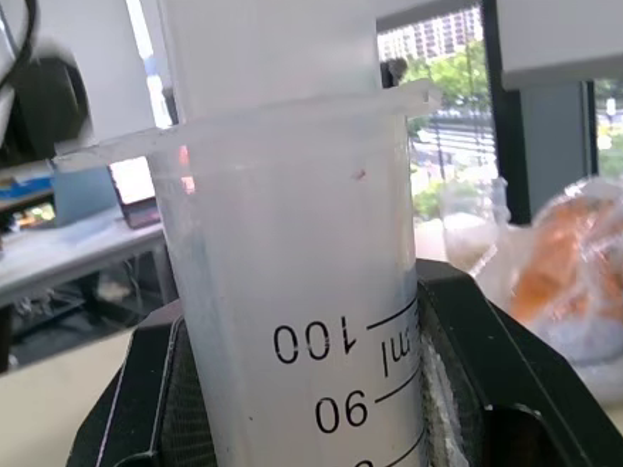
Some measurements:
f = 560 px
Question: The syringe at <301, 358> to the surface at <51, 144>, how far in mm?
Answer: 158 mm.

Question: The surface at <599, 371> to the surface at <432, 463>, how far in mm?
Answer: 275 mm.

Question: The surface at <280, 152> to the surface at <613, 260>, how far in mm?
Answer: 355 mm.

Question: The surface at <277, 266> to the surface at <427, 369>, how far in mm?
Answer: 29 mm.

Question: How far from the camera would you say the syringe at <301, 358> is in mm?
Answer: 73 mm.

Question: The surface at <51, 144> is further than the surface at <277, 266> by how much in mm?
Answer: 122 mm.

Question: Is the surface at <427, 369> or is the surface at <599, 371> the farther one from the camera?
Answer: The surface at <599, 371>.

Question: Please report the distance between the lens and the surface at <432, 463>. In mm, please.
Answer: 89 mm.

